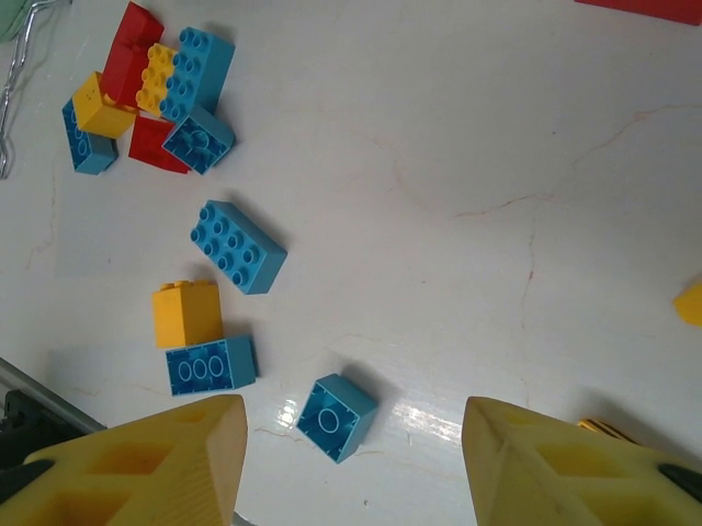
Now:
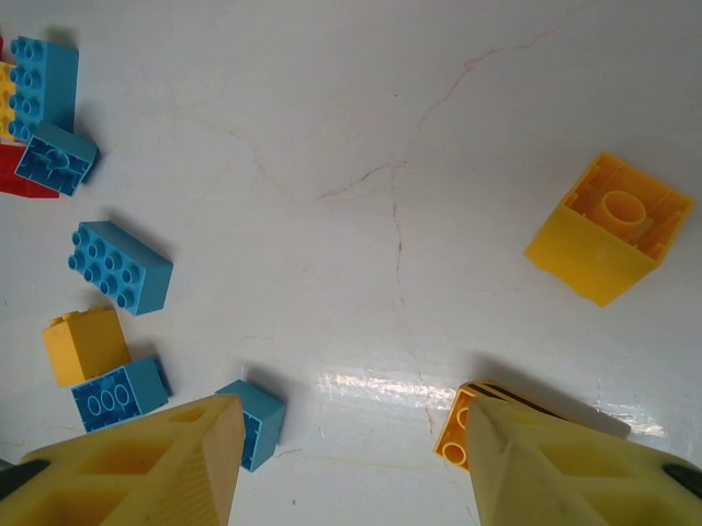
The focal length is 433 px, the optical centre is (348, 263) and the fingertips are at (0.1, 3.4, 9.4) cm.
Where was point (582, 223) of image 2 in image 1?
out of view
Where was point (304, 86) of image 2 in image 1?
[459, 110]
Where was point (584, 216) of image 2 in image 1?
out of view
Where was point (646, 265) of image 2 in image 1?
out of view
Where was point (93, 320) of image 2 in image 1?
[198, 292]
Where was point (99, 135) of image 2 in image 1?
[237, 124]
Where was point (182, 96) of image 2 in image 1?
[330, 101]
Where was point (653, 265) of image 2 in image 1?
out of view
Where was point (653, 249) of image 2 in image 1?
out of view
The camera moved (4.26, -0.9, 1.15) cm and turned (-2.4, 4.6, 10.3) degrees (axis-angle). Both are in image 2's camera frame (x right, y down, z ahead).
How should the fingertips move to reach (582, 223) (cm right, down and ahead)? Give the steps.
Same point in image 1: out of view, so can't triangulate
Estimated depth: about 12.6 cm
Right of the camera = (x - centre x) * depth / focal length = (582 - 348) * 12.6 / 433 = 6.8 cm
Down from the camera = (y - centre y) * depth / focal length = (223 - 263) * 12.6 / 433 = -1.2 cm
From the fingertips = (right, down, depth) - fingertips = (6.8, -1.2, 12.6) - (0.1, 3.4, 9.4) = (6.7, -4.6, 3.2) cm
Between the fingers? no
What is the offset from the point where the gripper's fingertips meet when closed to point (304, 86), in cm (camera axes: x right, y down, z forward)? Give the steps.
Same point in image 1: (459, 110)
Lens distortion: small
With the camera's turn undone = (459, 110) rotated by (2.4, -4.6, -10.3) degrees = (394, 77)
Disparity in x = 394 - 304 = 90 px
Pixels from centre = 394 - 348 = 46 px
Depth = (focal length * move right - pixels from centre * move ahead) / disparity = (433 * 4.26 - 46 * 1.15) / 90 = (1844.58 - 52.9) / 90 = 1791.68 / 90 = 19.9 cm
Right of the camera = (x - centre x) * depth / focal length = (304 - 348) * 19.9 / 433 = -2.0 cm
Down from the camera = (y - centre y) * depth / focal length = (86 - 263) * 19.9 / 433 = -8.1 cm
From the fingertips = (right, down, depth) - fingertips = (-2.0, -8.1, 19.9) - (0.1, 3.4, 9.4) = (-2.1, -11.5, 10.5) cm
Between the fingers? no
